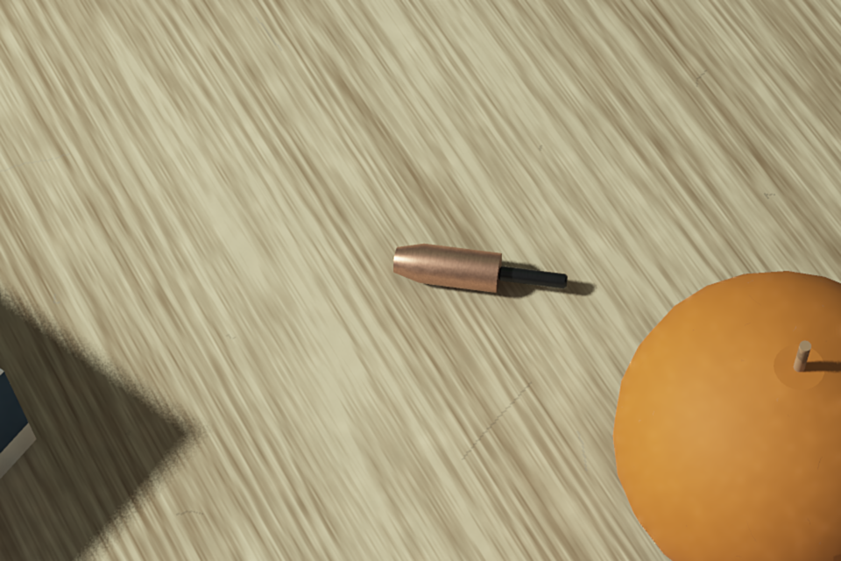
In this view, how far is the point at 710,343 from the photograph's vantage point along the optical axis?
1.479 feet

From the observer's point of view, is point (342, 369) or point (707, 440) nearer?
point (707, 440)

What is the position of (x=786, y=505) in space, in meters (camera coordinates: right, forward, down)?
(0.079, 0.438, 0.049)

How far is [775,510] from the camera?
0.439 meters

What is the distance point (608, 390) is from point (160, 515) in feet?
0.388

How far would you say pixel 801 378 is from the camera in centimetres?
44.1

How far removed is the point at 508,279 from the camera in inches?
20.86

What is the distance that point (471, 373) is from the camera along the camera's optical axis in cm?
52.4

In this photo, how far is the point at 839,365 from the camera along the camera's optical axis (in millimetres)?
443

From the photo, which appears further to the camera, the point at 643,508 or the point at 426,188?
the point at 426,188

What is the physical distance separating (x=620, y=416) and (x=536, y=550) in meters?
0.051

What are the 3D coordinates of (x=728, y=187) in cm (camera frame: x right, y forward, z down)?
(8.3, 54.8, -2.5)

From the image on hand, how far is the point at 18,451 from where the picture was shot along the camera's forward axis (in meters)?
0.513

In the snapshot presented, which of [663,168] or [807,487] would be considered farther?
[663,168]

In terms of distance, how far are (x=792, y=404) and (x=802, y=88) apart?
5.91 inches

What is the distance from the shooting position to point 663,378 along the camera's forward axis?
0.454 meters
